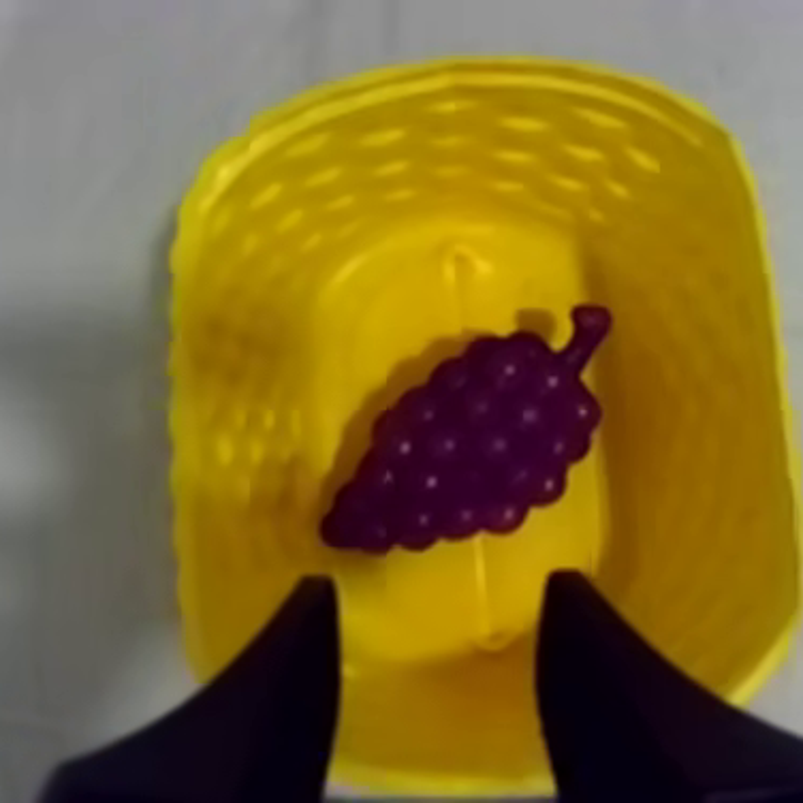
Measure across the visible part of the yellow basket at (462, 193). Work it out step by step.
True span: about 19.2 cm
Opposite edges: (173, 440), (787, 412)
Span in pixels = sqrt((787 - 173)^2 + (440 - 412)^2) = 615 px
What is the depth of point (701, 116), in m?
0.251
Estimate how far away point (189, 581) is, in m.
0.247
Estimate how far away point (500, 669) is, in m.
0.336
